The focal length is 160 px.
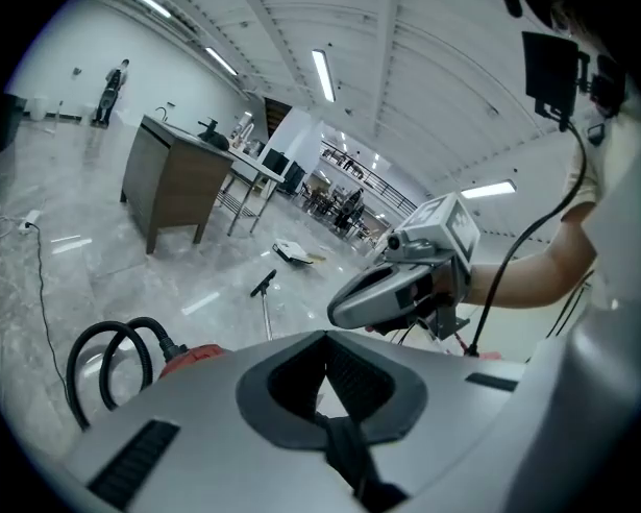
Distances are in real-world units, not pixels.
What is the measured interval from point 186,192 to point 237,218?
2.398 ft

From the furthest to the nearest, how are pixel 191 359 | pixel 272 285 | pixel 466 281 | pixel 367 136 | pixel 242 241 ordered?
pixel 367 136, pixel 242 241, pixel 272 285, pixel 191 359, pixel 466 281

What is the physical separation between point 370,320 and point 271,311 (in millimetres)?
1145

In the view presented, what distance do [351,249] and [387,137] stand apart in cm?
280.7

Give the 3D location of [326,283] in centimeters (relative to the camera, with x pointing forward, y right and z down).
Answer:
(213.4, 8.6, 36.5)

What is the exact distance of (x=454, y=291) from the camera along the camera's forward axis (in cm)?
12.2

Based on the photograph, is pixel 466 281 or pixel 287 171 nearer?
pixel 466 281

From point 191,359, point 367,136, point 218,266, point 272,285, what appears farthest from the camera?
point 367,136

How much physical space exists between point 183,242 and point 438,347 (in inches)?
161.65

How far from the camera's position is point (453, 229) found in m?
0.126

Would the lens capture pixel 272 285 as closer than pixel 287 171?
Yes

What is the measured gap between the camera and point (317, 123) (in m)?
3.482

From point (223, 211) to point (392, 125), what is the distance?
10.929ft

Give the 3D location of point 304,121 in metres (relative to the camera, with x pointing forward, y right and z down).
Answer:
(3.878, -0.478, -4.077)

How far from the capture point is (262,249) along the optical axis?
1792mm

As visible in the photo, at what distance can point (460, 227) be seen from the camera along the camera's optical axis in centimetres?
12.8

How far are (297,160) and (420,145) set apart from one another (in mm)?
3339

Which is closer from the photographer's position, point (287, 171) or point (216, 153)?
point (216, 153)

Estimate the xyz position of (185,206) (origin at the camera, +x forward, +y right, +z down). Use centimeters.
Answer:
(83.1, -89.8, -32.7)

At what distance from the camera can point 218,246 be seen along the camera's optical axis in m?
1.316

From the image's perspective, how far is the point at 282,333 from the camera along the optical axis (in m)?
1.028

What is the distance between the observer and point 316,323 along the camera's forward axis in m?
1.327

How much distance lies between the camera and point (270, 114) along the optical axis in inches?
168.49
